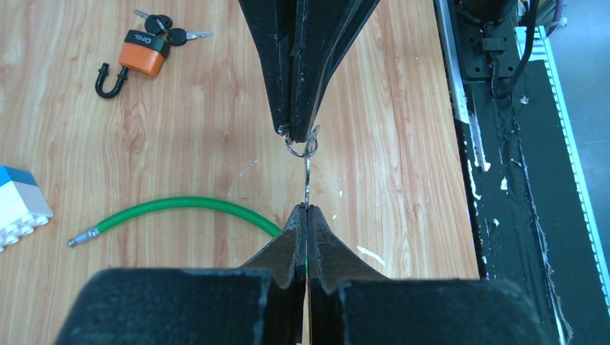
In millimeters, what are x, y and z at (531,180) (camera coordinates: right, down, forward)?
(245, 5, 342)

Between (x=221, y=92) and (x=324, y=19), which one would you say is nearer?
(x=324, y=19)

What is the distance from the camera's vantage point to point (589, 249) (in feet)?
1.069

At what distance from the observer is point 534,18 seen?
0.345 metres

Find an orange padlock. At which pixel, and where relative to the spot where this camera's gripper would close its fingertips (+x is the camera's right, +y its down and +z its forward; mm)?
[144, 54], offset (-185, -154, 197)

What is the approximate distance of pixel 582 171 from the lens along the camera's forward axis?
1.133ft

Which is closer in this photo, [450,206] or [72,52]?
[450,206]

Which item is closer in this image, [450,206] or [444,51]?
[450,206]

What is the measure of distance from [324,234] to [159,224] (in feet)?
0.902

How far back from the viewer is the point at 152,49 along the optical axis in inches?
13.67

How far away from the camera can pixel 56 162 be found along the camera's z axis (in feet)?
1.104

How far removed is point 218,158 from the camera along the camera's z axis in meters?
0.342

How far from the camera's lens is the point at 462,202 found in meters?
0.337

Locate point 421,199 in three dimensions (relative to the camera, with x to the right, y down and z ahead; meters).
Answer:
(0.120, 0.026, 0.337)

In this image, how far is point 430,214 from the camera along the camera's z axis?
0.333m

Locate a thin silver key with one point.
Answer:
(307, 180)

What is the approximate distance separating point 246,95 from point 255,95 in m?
0.011

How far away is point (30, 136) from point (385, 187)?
1.302ft

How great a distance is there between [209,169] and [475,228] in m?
0.295
